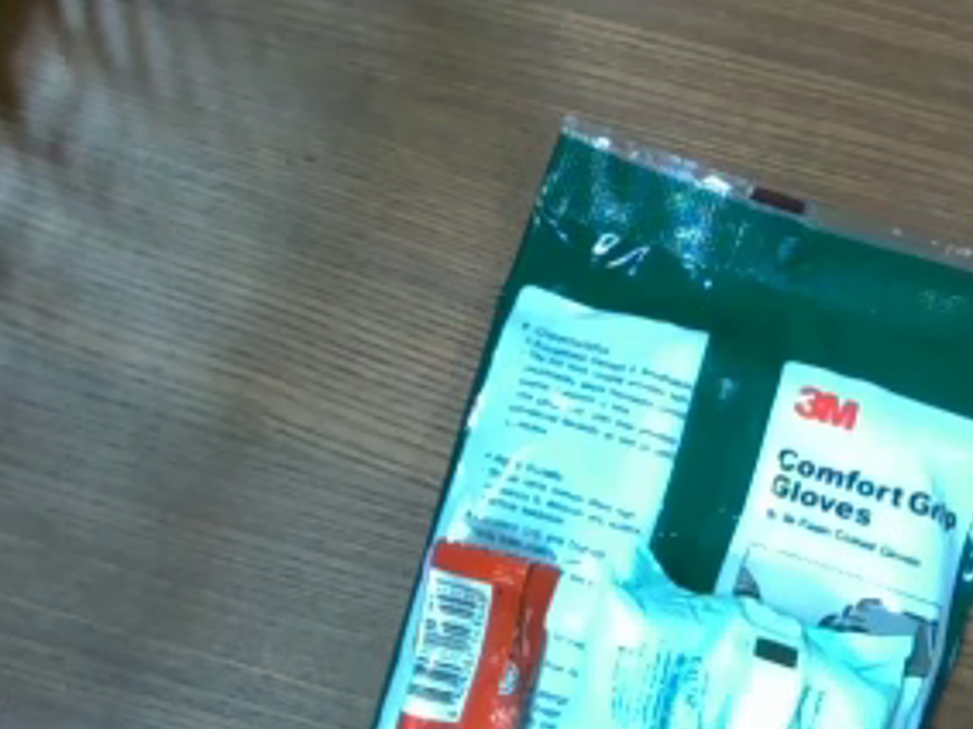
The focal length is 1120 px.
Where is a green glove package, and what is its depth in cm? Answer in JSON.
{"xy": [740, 441], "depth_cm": 29.2}
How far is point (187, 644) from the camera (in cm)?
28.2
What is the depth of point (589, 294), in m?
0.300
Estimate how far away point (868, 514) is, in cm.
29.0
